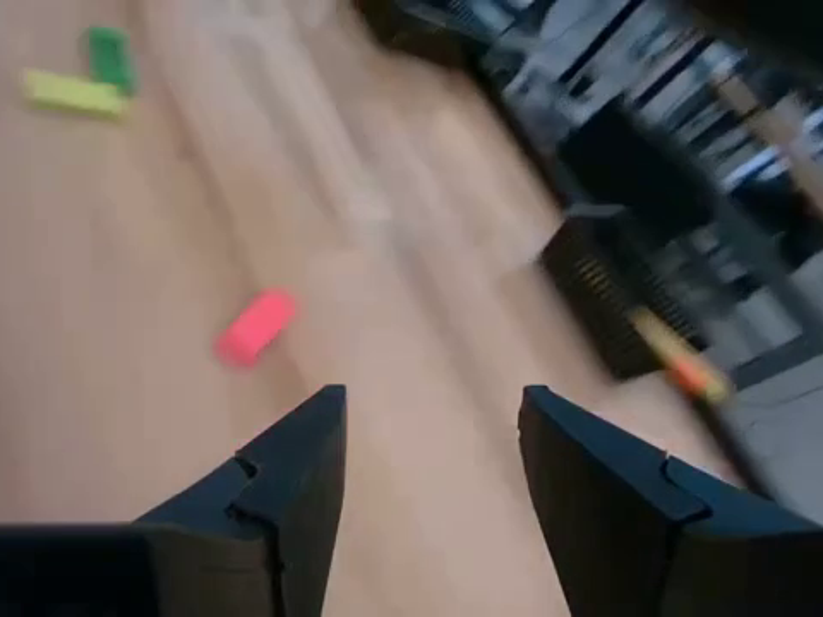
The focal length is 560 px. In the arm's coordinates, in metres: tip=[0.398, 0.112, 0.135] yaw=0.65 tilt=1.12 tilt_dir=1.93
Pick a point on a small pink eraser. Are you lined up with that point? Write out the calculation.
Small pink eraser: pixel (263, 319)
Spot straight below the gripper: (207, 577)
Offset right in the picture ≈ 0.001 m
Offset up in the picture ≈ 0.121 m
Picture right, in the arm's axes = (cos(yaw), sin(yaw)) = (cos(0.65), sin(0.65)) = (0.796, 0.605)
Picture up, in the arm's axes = (-sin(yaw), cos(yaw)) = (-0.605, 0.796)
Move = offset right × picture right + offset up × picture up = 0.001 × (0.796, 0.605) + 0.121 × (-0.605, 0.796) = (-0.072, 0.097) m
Goal = tip + move = (0.398, 0.112) + (-0.072, 0.097) = (0.326, 0.209) m
Distance to move = √((-0.072)² + 0.097²) = 0.121 m
Lined up (within 0.02 m)? 0.121 ≥ 0.02, so no
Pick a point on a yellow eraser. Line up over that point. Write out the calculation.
Yellow eraser: pixel (54, 91)
Spot straight below the gripper: (207, 577)
Offset right in the picture ≈ -0.130 m
Offset up in the picture ≈ 0.214 m
Picture right, in the arm's axes = (cos(yaw), sin(yaw)) = (cos(0.65), sin(0.65)) = (0.796, 0.605)
Picture up, in the arm's axes = (-sin(yaw), cos(yaw)) = (-0.605, 0.796)
Move = offset right × picture right + offset up × picture up = -0.130 × (0.796, 0.605) + 0.214 × (-0.605, 0.796) = (-0.233, 0.092) m
Goal = tip + move = (0.398, 0.112) + (-0.233, 0.092) = (0.165, 0.204) m
Distance to move = √((-0.233)² + 0.092²) = 0.251 m
Lined up before the move (within 0.02 m)? 0.251 ≥ 0.02, so no
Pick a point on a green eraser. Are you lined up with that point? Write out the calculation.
Green eraser: pixel (107, 40)
Spot straight below the gripper: (207, 577)
Offset right in the picture ≈ -0.123 m
Offset up in the picture ≈ 0.277 m
Picture right, in the arm's axes = (cos(yaw), sin(yaw)) = (cos(0.65), sin(0.65)) = (0.796, 0.605)
Picture up, in the arm's axes = (-sin(yaw), cos(yaw)) = (-0.605, 0.796)
Move = offset right × picture right + offset up × picture up = -0.123 × (0.796, 0.605) + 0.277 × (-0.605, 0.796) = (-0.265, 0.146) m
Goal = tip + move = (0.398, 0.112) + (-0.265, 0.146) = (0.133, 0.258) m
Distance to move = √((-0.265)² + 0.146²) = 0.303 m
Lined up (within 0.02 m)? 0.303 ≥ 0.02, so no
